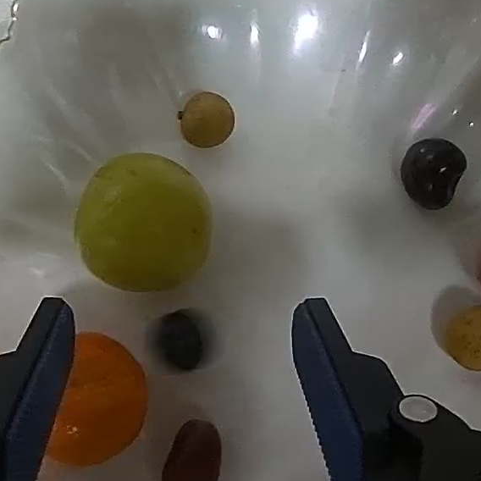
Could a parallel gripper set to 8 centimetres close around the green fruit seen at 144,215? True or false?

True.

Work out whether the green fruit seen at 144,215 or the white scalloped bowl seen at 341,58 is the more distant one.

The white scalloped bowl.

